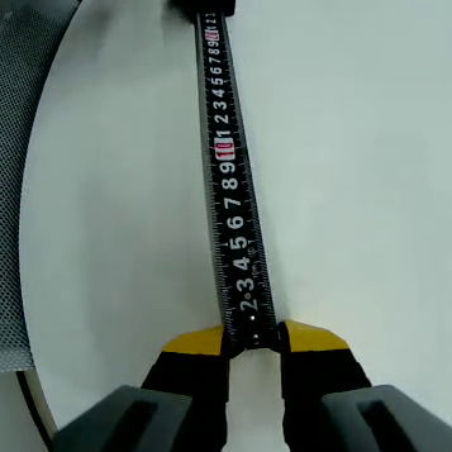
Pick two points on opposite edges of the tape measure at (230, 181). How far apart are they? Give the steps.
Real size ≈ 2.3 cm
Endpoints: (206, 185), (251, 178)
Size in the image = √((251 - 206)² + (185 - 178)²) = 46 px
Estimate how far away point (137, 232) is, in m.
0.14
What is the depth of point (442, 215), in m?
0.13
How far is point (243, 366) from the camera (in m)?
0.12
